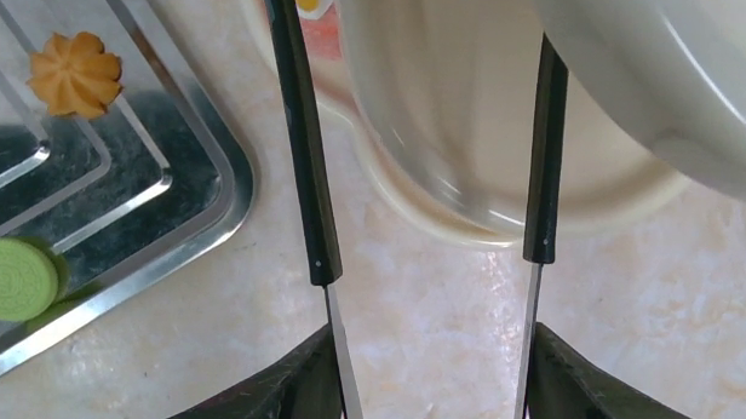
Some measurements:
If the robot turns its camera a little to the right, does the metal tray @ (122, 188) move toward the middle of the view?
no
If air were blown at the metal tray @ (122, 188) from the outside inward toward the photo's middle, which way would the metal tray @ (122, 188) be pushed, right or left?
right
